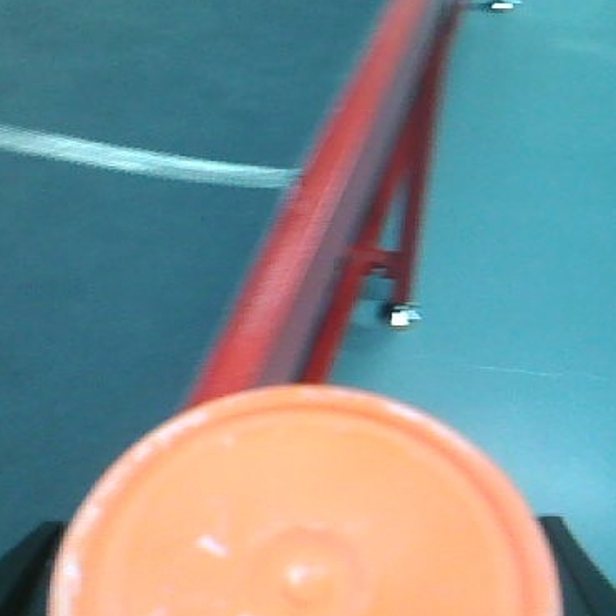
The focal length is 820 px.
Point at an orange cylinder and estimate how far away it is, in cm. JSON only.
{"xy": [304, 583], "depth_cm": 9.0}
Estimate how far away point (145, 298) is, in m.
0.535
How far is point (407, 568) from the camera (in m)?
0.092
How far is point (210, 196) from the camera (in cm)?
61.3
